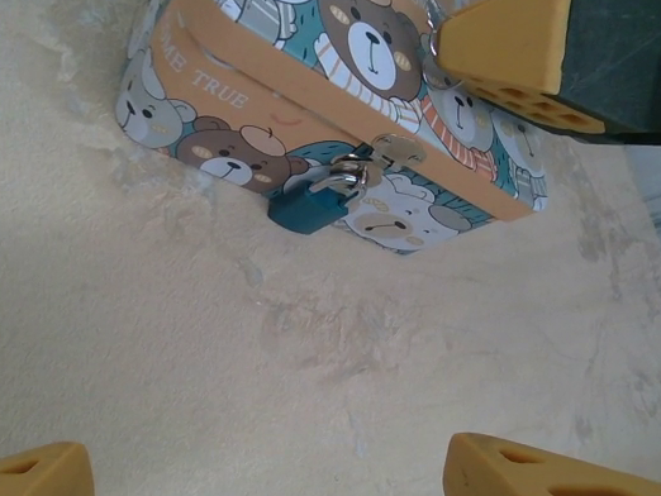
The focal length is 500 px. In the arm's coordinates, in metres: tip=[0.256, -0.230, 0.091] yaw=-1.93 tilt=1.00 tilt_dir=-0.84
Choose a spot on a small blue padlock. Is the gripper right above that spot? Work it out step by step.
Small blue padlock: at (313, 205)
Going straight down, the gripper lands at: (119, 470)
Gap right in the image ≈ 0.061 m
Gap up in the image ≈ 0.102 m
Image right, in the arm's axes = (cos(yaw), sin(yaw)) = (cos(-1.93), sin(-1.93)) = (-0.352, -0.936)
Image up, in the arm's axes = (-sin(yaw), cos(yaw)) = (0.936, -0.352)
Move = gap right * image right + gap up * image up = 0.061 * (-0.352, -0.936) + 0.102 * (0.936, -0.352) = (0.074, -0.093) m
New position = tip + move = (0.256, -0.230) + (0.074, -0.093) = (0.330, -0.323) m
Length of the move = sqrt(0.074^2 + (-0.093)^2) = 0.119 m
Lined up (within 0.02 m)? 0.119 >= 0.02, so no
